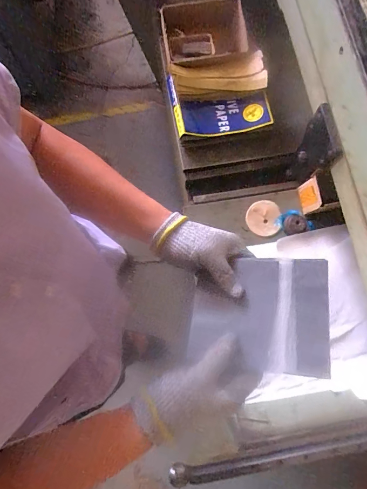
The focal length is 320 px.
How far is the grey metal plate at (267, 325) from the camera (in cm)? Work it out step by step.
Edges: (191, 318), (329, 318)
True size ~ 15.5 cm
Size in the image = 329 - 191 = 138 px
Depth = focal length * true size / size in the image = 320 * 15.5 / 138 = 35.9 cm
